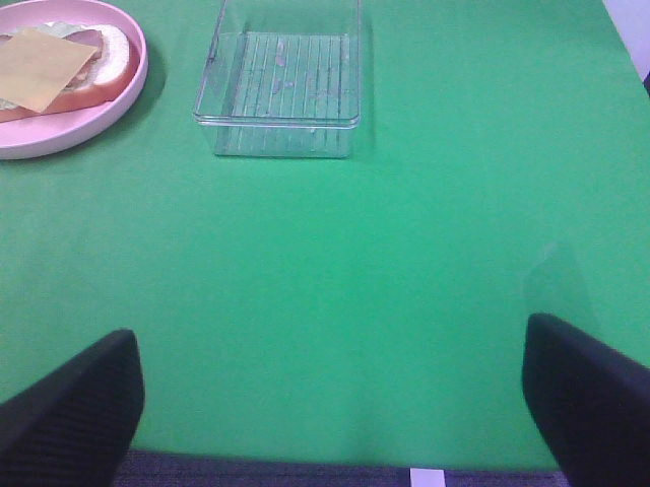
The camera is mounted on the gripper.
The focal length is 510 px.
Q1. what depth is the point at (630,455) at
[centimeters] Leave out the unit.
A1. 8.4

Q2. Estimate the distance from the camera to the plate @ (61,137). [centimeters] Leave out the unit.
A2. 41.2

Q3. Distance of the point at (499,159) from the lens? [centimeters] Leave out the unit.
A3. 43.0

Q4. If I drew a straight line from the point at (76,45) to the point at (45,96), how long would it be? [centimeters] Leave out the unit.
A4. 6.3

